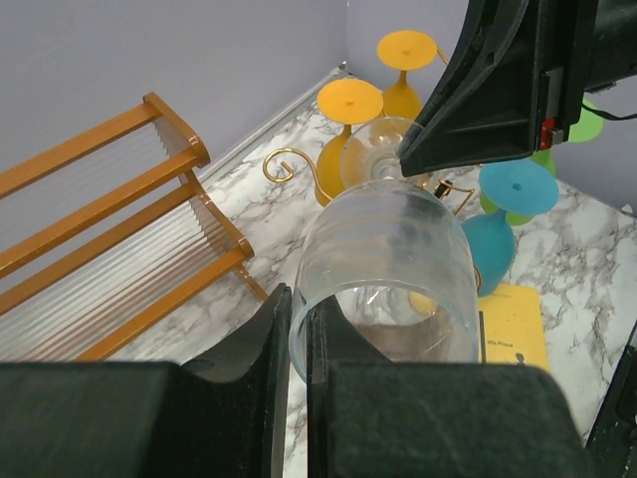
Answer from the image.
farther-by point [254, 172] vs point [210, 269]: 0.287 meters
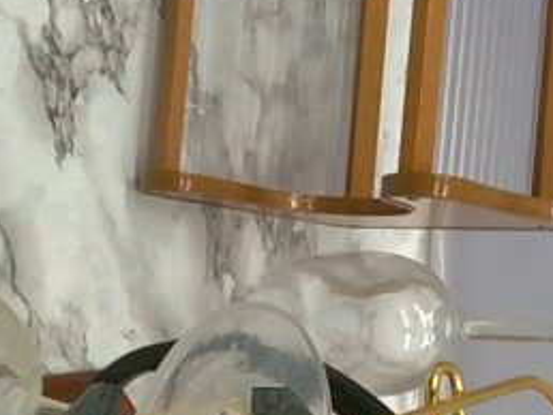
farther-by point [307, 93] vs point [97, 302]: 0.123 meters
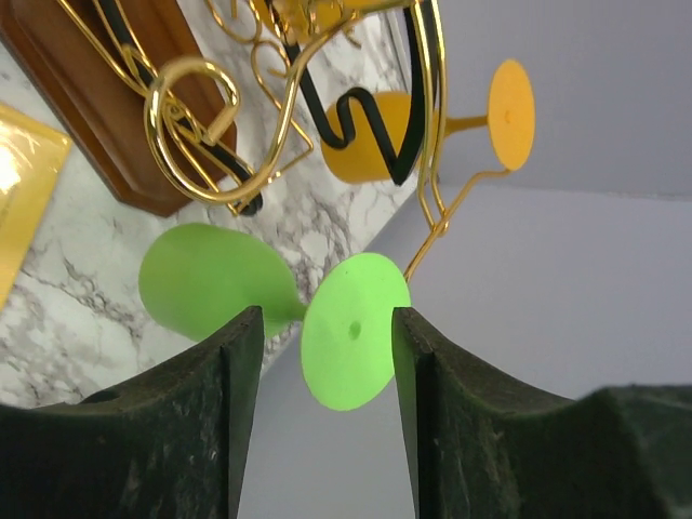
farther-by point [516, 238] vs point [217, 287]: 0.376 meters
